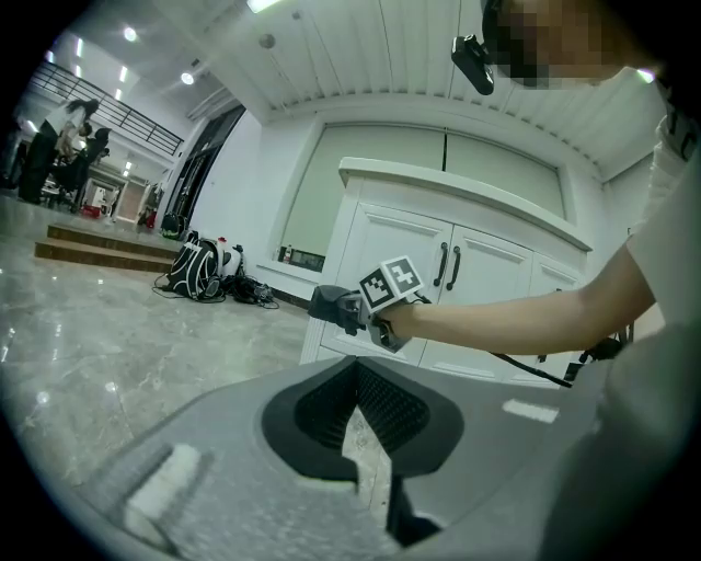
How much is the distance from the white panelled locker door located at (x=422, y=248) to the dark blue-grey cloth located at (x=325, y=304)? Approximately 0.29 meters
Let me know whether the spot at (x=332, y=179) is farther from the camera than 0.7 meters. Yes
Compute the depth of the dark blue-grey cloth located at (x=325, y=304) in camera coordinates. Approximately 0.35 meters
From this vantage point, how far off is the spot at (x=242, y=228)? Approximately 1.82 meters
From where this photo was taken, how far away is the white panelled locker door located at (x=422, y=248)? Approximately 0.42 meters
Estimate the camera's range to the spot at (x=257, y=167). Approximately 1.86 meters
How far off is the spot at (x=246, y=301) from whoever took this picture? Approximately 1.20 meters
